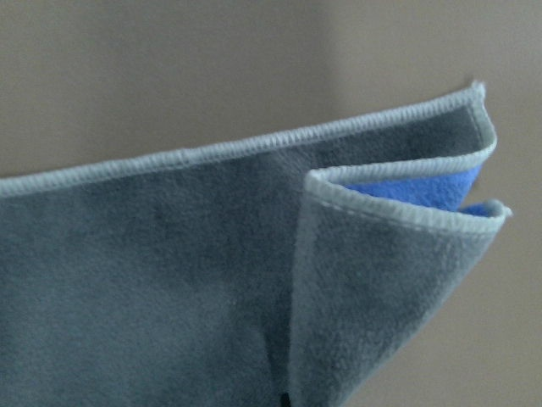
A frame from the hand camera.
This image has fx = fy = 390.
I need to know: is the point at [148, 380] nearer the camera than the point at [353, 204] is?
no
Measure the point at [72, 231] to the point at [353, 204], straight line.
Best guess: 10.8 cm.
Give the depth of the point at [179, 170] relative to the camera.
Depth: 15.8 cm.
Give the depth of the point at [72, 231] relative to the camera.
It's roughly 15.3 cm from the lens.
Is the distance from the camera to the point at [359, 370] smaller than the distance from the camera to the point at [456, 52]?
yes
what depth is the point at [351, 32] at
I'd say 16.4 cm.
